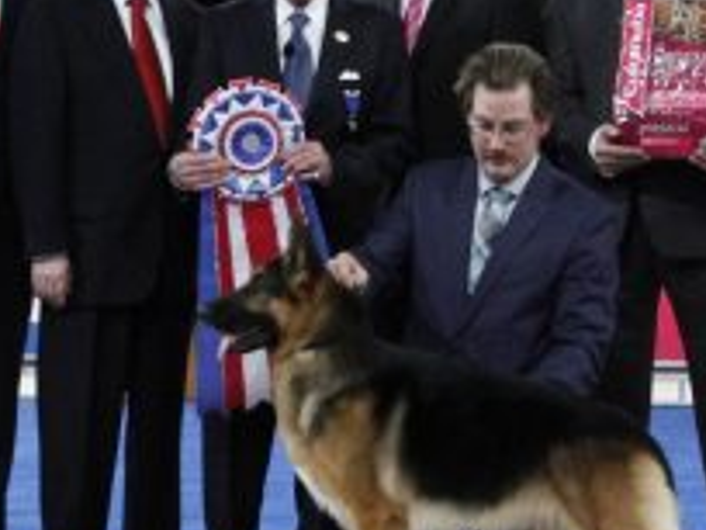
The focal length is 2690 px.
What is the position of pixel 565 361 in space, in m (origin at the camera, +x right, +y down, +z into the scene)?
(0.47, 0.22, 6.02)

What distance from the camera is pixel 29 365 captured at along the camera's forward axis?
42.4 ft

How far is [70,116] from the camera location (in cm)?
637

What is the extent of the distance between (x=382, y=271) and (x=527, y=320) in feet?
1.16

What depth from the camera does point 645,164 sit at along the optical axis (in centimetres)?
646

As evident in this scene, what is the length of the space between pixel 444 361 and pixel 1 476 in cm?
142

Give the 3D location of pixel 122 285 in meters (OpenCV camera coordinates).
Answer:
(-0.55, 0.05, 6.39)

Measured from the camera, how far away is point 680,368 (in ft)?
41.3

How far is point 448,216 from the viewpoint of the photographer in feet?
20.2

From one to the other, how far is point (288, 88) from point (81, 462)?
40.6 inches

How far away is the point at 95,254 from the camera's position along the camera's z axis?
6365 millimetres

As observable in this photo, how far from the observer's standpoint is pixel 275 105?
6085 mm

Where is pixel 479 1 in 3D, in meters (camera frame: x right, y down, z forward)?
(0.31, -0.63, 6.47)

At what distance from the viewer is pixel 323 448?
575cm

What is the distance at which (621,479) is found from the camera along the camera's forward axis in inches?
222

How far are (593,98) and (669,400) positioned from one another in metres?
6.11

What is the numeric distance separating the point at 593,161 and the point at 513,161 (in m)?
0.49

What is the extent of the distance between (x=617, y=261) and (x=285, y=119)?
0.86 meters
